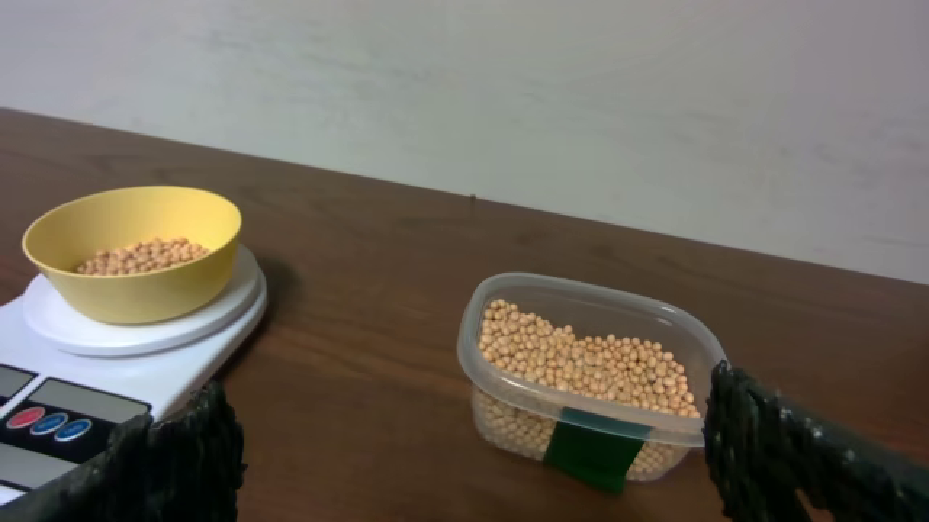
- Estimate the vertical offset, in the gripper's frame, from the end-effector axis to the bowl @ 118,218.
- Down: 1.6 inches
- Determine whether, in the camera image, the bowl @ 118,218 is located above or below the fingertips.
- Above
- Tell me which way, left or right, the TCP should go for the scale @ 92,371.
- Left
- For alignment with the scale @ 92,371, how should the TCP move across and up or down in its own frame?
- Left: 8.5 inches, down: 4.0 inches
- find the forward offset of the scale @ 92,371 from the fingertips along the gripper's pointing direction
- Around 5.8 inches
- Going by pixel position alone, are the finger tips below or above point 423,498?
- Above
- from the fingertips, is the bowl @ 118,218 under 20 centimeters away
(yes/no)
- No
